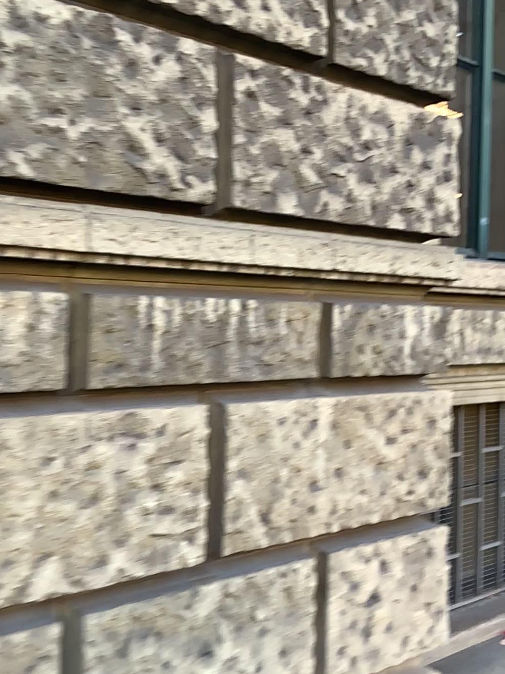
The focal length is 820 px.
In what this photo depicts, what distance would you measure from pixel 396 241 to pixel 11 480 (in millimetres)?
1560

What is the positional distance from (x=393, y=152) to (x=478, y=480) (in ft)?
6.46

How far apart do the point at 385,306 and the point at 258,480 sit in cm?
81

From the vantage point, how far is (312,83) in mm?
2595

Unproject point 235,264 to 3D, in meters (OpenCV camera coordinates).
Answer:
(-0.05, -0.22, 2.43)

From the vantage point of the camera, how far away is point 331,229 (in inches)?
104

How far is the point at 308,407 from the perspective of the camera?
261 centimetres

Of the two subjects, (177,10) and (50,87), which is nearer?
(50,87)

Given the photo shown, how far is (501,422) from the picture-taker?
166 inches

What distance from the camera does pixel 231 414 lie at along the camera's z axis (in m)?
2.41

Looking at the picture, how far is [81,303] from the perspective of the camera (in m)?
2.08

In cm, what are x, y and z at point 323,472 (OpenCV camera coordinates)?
(23, 44, 268)

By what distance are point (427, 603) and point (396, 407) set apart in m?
0.77

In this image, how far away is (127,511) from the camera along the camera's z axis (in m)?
2.18

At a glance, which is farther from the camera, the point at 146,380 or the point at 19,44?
the point at 146,380

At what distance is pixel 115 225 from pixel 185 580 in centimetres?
101

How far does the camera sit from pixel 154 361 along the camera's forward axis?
7.32ft

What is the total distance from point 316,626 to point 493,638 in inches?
60.3

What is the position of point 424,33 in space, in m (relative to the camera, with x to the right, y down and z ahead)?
(0.62, -1.09, 2.92)

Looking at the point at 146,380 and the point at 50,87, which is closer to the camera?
the point at 50,87

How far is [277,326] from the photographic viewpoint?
254 centimetres
